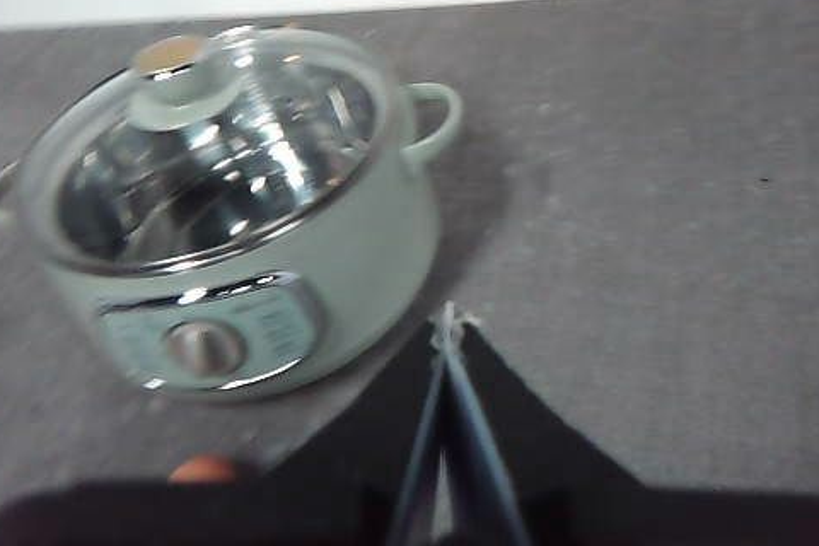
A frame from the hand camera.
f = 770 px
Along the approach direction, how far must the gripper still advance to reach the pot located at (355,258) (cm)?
roughly 27.1 cm

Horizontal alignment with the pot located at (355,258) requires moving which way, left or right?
left

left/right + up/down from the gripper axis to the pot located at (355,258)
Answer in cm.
left by 5.4 cm, down by 11.9 cm

